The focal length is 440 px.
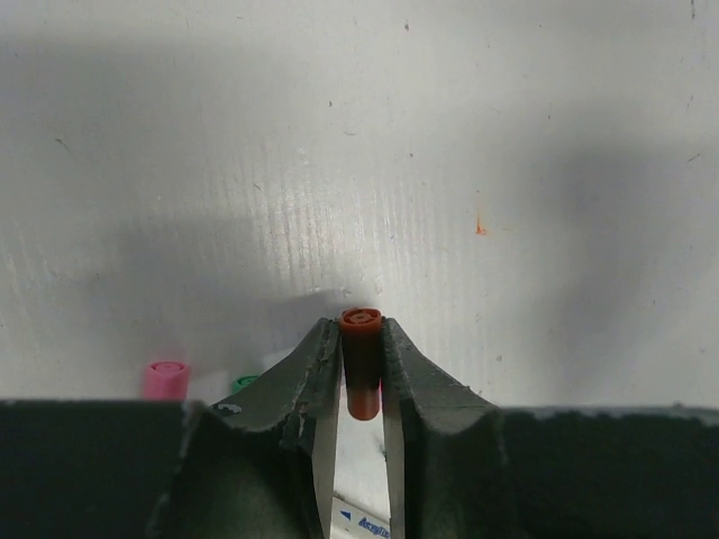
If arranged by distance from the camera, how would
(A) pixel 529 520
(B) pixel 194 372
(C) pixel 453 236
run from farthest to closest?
(C) pixel 453 236, (B) pixel 194 372, (A) pixel 529 520

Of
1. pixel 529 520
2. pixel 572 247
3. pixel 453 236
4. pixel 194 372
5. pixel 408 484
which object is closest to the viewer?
pixel 529 520

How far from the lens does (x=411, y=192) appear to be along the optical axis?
0.16m

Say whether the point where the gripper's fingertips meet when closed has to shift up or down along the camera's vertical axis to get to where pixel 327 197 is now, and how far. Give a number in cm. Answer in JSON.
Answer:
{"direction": "up", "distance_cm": 4.3}

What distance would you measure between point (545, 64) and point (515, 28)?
0.02m

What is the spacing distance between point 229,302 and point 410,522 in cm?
8.9

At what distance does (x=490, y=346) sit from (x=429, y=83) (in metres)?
0.10

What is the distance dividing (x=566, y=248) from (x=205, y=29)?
16.1 centimetres

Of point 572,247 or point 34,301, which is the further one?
point 572,247

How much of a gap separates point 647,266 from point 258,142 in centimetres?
19.2

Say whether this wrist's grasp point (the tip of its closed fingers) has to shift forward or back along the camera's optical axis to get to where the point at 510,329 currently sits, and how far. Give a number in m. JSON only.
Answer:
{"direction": "forward", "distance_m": 0.036}

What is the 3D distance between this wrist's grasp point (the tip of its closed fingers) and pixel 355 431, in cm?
4.3

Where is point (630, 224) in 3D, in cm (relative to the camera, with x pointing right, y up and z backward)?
(12.7, 2.3, -20.4)

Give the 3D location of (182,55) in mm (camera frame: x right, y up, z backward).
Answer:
(-50, 62, -124)

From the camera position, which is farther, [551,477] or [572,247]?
[572,247]

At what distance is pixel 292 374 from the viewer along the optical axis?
0.09m

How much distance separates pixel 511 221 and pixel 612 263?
0.211 feet

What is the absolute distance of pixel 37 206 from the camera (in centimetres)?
11.6

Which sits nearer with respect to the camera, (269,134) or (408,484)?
(408,484)

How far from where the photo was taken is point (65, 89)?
114 mm

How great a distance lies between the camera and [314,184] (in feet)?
0.47

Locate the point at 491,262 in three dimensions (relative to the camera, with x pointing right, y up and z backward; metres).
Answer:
(0.053, 0.005, -0.176)

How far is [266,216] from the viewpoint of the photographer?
13.9 centimetres

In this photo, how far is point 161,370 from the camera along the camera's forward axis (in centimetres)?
12.8

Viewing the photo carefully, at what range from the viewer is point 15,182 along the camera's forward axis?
11.3 centimetres

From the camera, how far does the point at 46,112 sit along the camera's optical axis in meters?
0.11

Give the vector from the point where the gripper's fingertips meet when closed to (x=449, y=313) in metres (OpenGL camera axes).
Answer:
(0.035, 0.002, -0.023)
